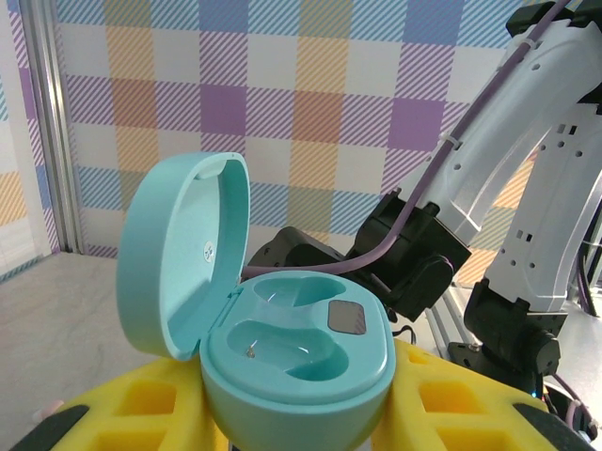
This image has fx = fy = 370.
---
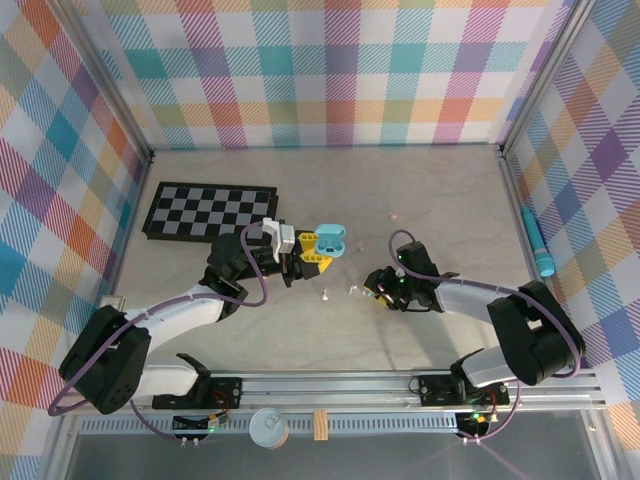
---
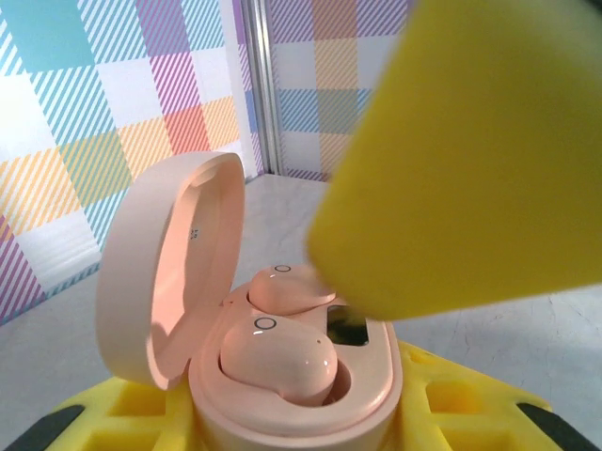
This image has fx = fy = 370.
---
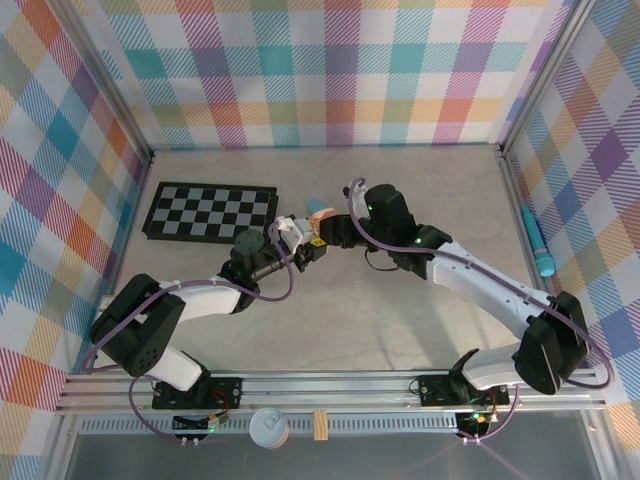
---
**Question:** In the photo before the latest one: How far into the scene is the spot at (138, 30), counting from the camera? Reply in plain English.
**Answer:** The camera is 54 cm from the spot at (138, 30).

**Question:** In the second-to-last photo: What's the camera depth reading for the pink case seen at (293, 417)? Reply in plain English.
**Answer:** It's roughly 5 cm from the lens.

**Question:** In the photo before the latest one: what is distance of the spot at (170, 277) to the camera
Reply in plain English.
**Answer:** It's roughly 7 cm from the lens.

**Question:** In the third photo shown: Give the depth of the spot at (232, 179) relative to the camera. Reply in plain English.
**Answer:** Roughly 9 cm from the viewpoint.

